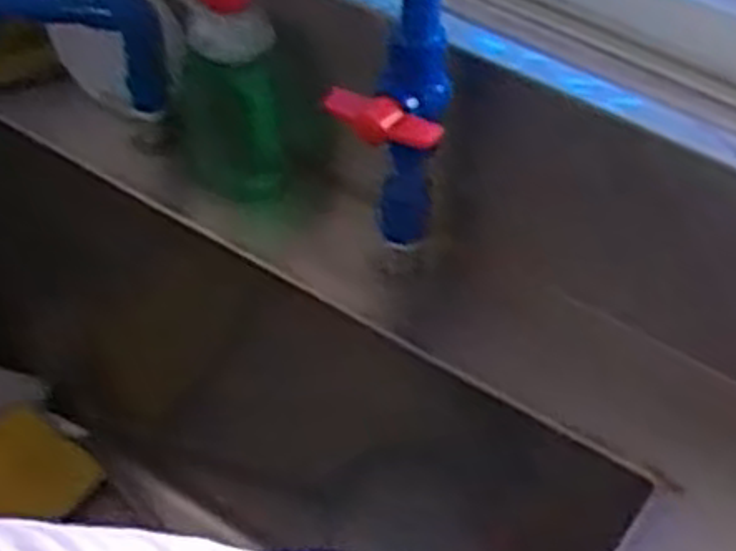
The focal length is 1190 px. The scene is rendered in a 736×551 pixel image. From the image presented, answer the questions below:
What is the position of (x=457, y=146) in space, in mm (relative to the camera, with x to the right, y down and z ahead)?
(51, -72, 673)

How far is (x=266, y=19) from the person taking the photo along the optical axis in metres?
0.70

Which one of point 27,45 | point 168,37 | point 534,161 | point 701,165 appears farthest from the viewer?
point 27,45

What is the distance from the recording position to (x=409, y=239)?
0.72 metres

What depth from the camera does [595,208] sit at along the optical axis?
26.13 inches

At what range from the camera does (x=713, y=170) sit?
595 millimetres

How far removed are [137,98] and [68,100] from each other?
0.176 ft

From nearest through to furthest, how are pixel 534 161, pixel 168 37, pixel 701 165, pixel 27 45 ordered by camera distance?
pixel 701 165 < pixel 534 161 < pixel 168 37 < pixel 27 45

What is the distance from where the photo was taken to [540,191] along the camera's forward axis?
2.208 feet

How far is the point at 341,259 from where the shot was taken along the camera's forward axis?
2.407ft

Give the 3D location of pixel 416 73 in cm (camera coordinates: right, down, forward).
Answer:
(2.5, -10.4, 61.8)

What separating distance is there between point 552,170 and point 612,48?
94 millimetres

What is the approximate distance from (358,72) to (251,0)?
74mm

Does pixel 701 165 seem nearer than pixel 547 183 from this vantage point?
Yes

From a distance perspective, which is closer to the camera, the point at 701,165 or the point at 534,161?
the point at 701,165

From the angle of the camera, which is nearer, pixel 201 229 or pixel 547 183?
pixel 547 183

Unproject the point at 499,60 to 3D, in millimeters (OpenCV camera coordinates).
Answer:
(73, -119, 661)

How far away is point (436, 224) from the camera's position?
71.0 centimetres

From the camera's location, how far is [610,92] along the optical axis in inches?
24.88

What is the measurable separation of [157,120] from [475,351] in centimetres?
26.1

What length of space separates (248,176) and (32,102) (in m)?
0.16

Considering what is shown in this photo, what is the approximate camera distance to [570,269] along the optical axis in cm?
69.3

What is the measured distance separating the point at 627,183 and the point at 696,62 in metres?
0.10
